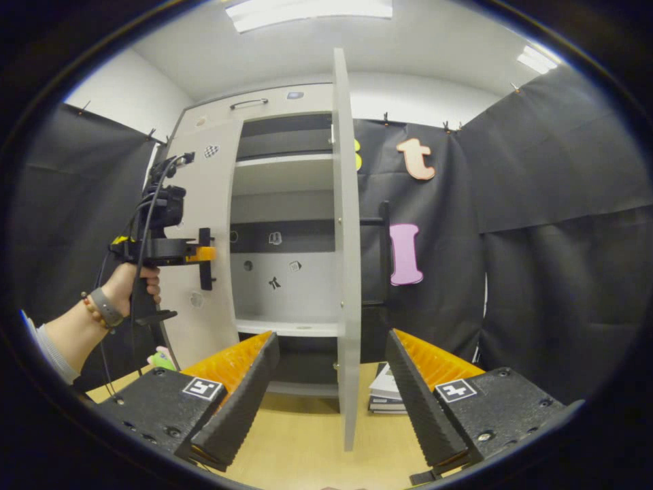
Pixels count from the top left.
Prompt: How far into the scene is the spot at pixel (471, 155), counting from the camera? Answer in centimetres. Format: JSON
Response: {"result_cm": 88.4}

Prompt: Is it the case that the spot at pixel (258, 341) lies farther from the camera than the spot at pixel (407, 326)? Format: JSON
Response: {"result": false}

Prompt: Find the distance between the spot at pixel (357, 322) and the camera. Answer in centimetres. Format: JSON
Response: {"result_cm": 18.4}

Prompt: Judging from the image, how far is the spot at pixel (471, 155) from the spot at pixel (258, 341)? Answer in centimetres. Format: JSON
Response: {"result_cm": 127.4}

